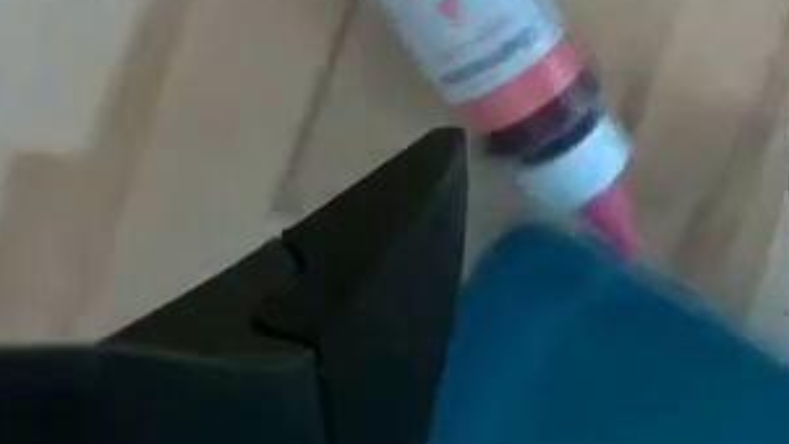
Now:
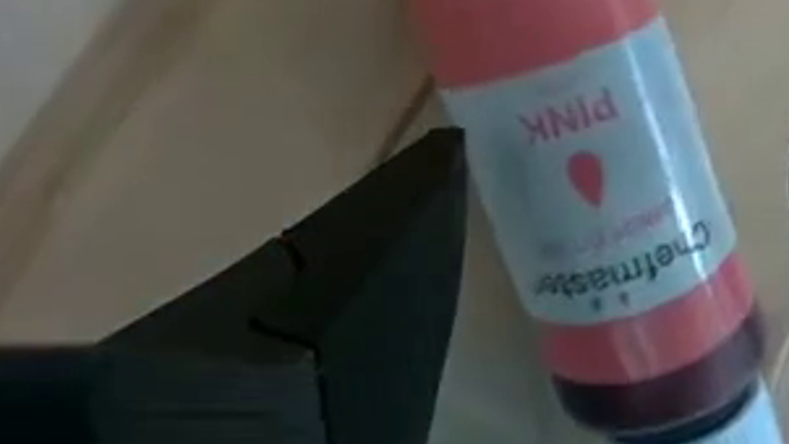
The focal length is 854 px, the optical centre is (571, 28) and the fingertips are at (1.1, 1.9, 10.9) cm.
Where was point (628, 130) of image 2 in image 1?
out of view
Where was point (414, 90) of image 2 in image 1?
out of view
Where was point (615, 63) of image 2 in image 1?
out of view
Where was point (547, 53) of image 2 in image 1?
out of view
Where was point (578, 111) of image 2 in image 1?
out of view
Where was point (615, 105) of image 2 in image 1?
out of view
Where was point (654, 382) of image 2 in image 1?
[527, 120]
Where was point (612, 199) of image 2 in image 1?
[470, 19]
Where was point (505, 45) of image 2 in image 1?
out of view
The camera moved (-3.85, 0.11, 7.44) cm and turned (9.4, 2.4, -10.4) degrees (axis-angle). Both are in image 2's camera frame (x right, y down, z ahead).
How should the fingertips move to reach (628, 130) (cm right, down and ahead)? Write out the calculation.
Match in image 1: out of view, so can't triangulate
Estimated depth ≈ 10.9 cm
Right of the camera = (x − centre x) × depth / focal length = (628 − 571) × 10.9 / 854 = 0.7 cm
Down from the camera = (y − centre y) × depth / focal length = (130 − 28) × 10.9 / 854 = 1.3 cm
From the fingertips = (right, down, depth) − fingertips = (0.7, 1.3, 10.9) − (1.1, 1.9, 10.9) = (-0.4, -0.6, 0.0) cm
Is that point where the fingertips would close? yes
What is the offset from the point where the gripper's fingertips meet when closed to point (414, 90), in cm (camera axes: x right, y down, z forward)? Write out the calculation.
Match in image 1: out of view, so can't triangulate
Estimated depth ≈ 13.6 cm
Right of the camera = (x − centre x) × depth / focal length = (414 − 571) × 13.6 / 854 = -2.5 cm
Down from the camera = (y − centre y) × depth / focal length = (90 − 28) × 13.6 / 854 = 1.0 cm
From the fingertips = (right, down, depth) − fingertips = (-2.5, 1.0, 13.6) − (1.1, 1.9, 10.9) = (-3.6, -0.9, 2.7) cm
Is that point where the fingertips would close? no
